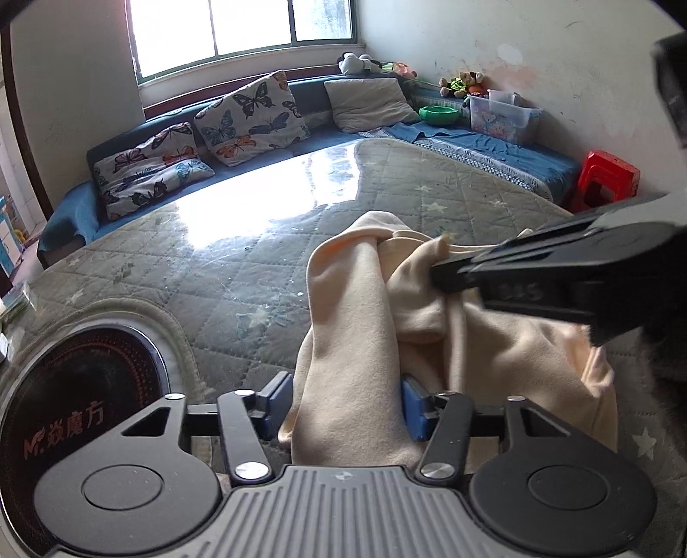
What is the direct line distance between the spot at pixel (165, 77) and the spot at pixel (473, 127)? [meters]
Roughly 2.281 meters.

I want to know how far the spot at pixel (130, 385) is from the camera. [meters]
I'd say 0.202 meters.

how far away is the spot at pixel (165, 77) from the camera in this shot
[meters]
Its depth is about 1.678 meters.

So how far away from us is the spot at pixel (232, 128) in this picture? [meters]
Its depth is about 1.543 meters.

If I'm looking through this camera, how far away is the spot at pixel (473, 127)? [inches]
Roughly 67.6 inches.

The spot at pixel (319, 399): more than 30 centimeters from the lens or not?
No.

